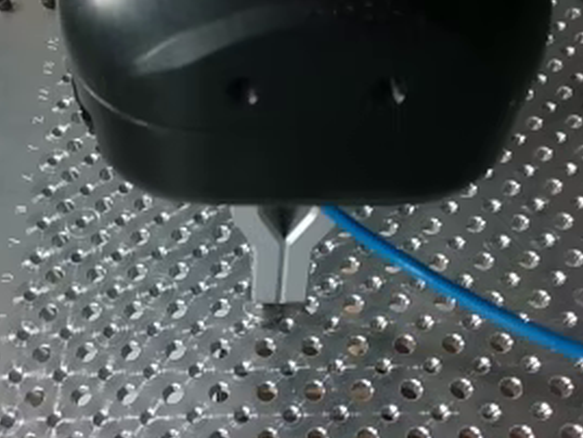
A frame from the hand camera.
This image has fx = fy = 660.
- Could you tell me how far apart point (44, 352) and point (183, 335) really are?
- about 2.5 inches
- How far into the scene is point (170, 402), counting from the camera?
- about 10.8 inches
- Under 20 inches from the camera, point (76, 317)?
- yep
- Is point (44, 352) at less than 5 inches from the camera?
- nope
- How far is point (551, 124) from point (31, 376)?
- about 11.1 inches
- So how far away from us is point (53, 55) in this picture?
- about 15.2 inches
- Camera-to-point (31, 376) range?
- about 11.0 inches
- Do you think point (551, 124) or point (183, 335) is closer to the camera?
- point (183, 335)
